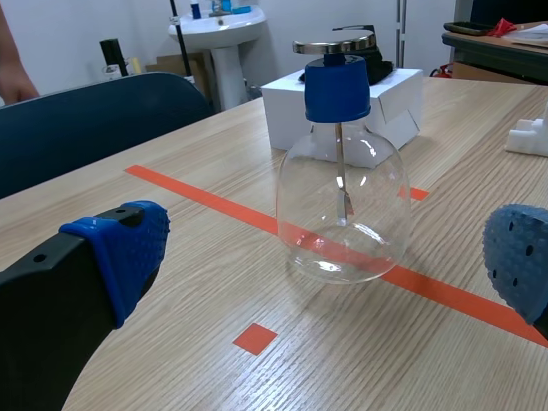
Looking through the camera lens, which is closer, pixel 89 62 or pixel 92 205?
pixel 92 205

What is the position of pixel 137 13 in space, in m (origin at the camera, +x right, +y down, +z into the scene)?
(-0.797, -1.124, 2.371)

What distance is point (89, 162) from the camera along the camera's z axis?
58.5 cm

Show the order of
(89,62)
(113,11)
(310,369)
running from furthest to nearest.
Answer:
(113,11) > (89,62) > (310,369)

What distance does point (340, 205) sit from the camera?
22.6 centimetres

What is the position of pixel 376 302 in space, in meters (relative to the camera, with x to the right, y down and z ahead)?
(0.068, 0.064, 0.256)

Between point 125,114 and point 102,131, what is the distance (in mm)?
46

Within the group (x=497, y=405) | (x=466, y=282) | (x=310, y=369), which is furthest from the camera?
(x=466, y=282)

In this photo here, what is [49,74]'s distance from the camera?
1.534 meters

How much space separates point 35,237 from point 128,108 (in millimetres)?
295

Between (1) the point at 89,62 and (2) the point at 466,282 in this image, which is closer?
(2) the point at 466,282

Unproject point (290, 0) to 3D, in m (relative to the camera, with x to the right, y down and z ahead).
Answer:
(0.100, -1.217, 2.379)

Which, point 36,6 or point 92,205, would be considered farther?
point 36,6

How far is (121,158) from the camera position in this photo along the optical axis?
54.9 cm

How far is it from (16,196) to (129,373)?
35.2cm

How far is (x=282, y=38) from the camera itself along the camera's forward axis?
8.141 feet

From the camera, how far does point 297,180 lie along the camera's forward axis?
236 mm

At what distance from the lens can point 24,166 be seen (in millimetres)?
535

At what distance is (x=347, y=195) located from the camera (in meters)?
0.224

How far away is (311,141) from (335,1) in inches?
96.84

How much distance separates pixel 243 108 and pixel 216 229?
1.256 ft

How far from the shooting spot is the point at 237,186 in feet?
1.420

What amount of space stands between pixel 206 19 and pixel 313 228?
7.898 ft
